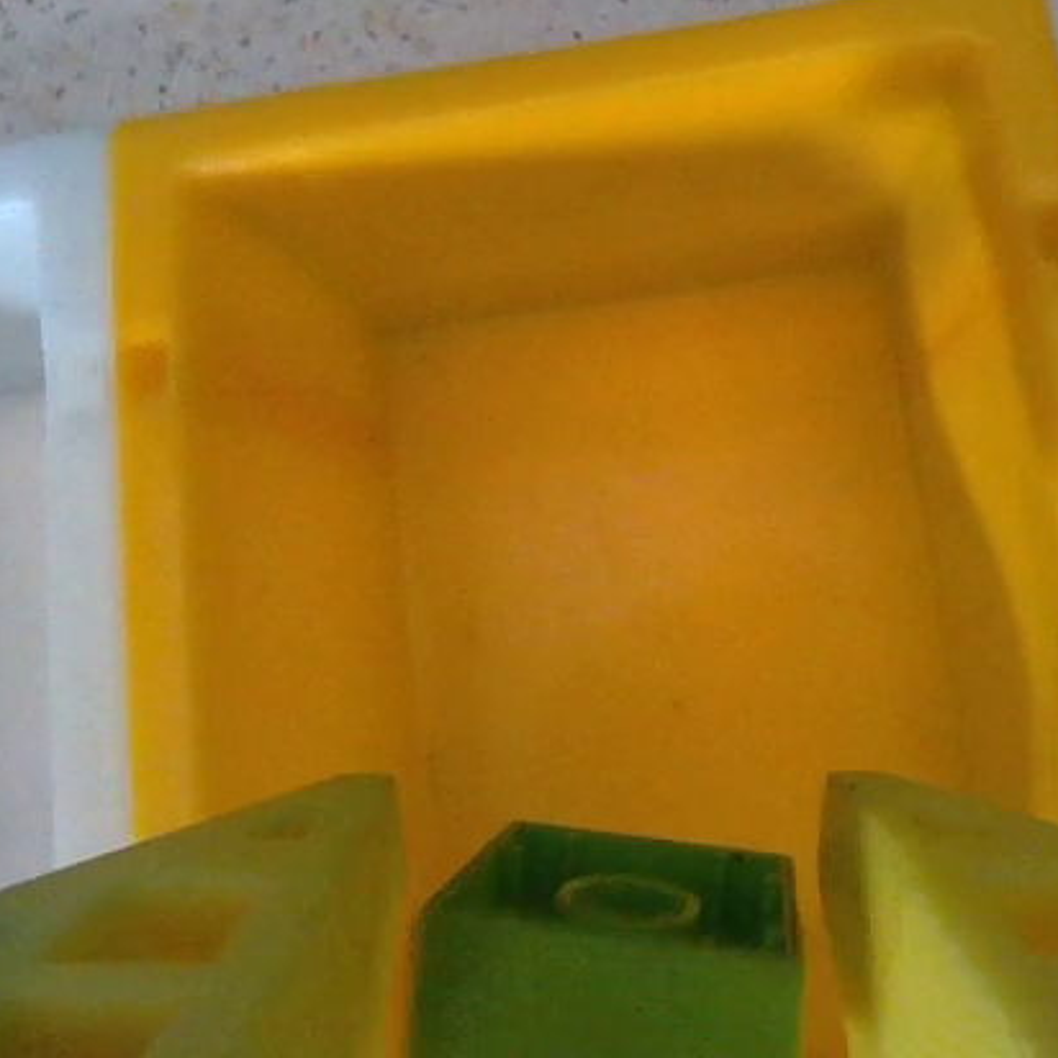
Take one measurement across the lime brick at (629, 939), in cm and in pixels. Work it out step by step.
Physical span ≈ 3.2 cm
Endpoints: (419, 939), (797, 939)
Apparent span = 797 − 419 = 378 px
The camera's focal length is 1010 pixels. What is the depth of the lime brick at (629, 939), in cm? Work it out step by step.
Depth = focal length × physical span ÷ apparent span = 1010 × 3.2 ÷ 378 = 8.6 cm
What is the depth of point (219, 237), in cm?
13.5
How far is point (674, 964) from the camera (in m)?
0.086
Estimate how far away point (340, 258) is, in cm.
15.7
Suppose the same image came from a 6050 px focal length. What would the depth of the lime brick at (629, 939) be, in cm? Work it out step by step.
Depth = focal length × physical span ÷ apparent span = 6050 × 3.2 ÷ 378 = 51.2 cm
